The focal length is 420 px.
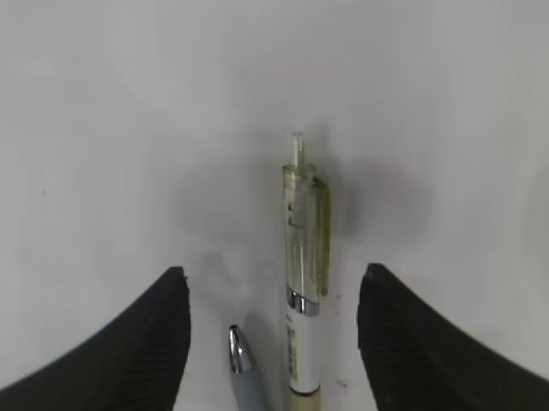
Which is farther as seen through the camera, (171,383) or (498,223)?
(498,223)

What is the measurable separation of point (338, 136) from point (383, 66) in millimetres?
26

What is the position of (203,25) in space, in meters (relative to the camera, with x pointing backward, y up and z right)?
(-0.131, 0.051, -0.022)

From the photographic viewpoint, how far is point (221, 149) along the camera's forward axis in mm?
141

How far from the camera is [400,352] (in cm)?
8.6

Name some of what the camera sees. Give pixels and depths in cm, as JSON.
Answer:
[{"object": "grey-blue pen", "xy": [244, 372], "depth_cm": 15.4}, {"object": "pale yellow-green pen", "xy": [305, 282], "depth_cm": 14.4}]

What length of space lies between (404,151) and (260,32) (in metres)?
0.060

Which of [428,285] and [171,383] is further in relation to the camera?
[428,285]

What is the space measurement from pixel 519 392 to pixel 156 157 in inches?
4.64

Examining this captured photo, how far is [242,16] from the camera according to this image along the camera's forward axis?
13.0 centimetres

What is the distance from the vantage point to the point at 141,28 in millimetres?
132

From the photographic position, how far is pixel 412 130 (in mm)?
138

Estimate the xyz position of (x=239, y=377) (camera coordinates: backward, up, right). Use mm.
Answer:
(-155, -69, -13)

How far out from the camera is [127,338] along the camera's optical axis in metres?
0.080

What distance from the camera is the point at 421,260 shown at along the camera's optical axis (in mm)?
150

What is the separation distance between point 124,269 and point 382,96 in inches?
4.27

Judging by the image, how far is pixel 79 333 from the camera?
0.163m

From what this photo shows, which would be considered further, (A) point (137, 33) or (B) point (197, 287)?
(B) point (197, 287)
